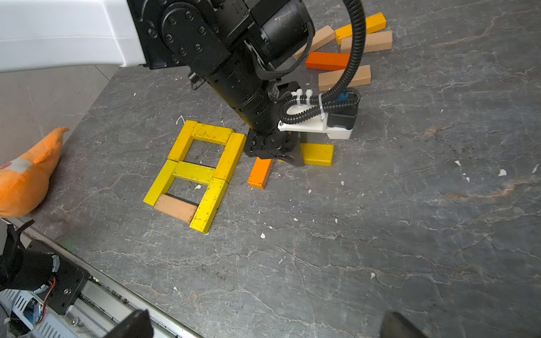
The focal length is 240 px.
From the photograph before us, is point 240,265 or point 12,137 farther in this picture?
point 12,137

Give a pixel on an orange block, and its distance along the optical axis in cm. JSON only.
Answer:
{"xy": [259, 172], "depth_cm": 40.3}

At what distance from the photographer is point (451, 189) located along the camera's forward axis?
31.9 centimetres

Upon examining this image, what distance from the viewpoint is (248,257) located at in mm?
354

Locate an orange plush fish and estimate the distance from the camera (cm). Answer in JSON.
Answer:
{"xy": [23, 177], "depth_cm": 50.3}

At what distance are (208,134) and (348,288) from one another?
1.150 feet

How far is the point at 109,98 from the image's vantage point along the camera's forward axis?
26.57 inches

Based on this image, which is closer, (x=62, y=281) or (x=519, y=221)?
(x=519, y=221)

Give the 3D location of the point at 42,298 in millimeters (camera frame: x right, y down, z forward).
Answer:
(-407, 217, 415)

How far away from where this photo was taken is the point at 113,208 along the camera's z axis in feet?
1.579

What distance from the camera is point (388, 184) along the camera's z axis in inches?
13.59

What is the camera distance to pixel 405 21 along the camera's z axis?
48.3 cm

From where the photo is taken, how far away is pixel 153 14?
192 millimetres

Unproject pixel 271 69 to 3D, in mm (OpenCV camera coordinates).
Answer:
(1, -95, 254)

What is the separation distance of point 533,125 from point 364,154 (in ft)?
0.702

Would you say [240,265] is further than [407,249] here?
Yes

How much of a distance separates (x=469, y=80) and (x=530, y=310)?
303 millimetres

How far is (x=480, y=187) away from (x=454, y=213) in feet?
0.159

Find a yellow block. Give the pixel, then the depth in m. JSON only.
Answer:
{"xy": [317, 155], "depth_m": 0.385}

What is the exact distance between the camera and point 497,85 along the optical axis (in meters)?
0.368
